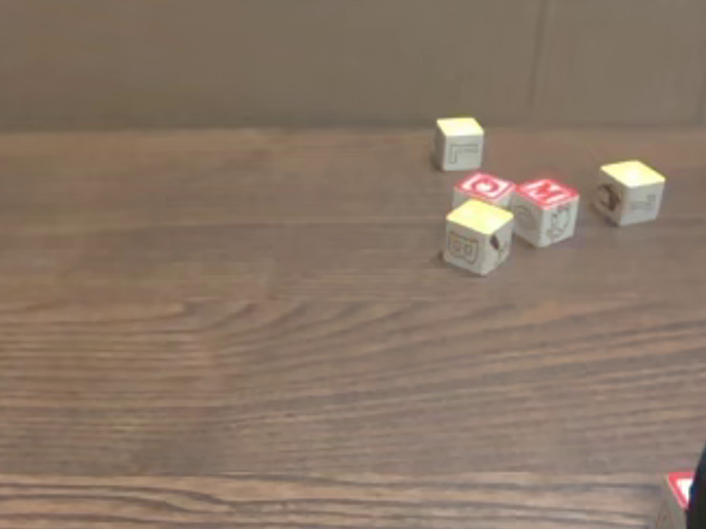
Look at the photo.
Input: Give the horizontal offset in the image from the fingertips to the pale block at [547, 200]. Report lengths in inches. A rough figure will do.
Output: 6 inches right
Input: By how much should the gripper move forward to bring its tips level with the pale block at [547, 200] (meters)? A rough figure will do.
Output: Approximately 0.33 meters
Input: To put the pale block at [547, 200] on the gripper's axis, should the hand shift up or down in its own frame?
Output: Down
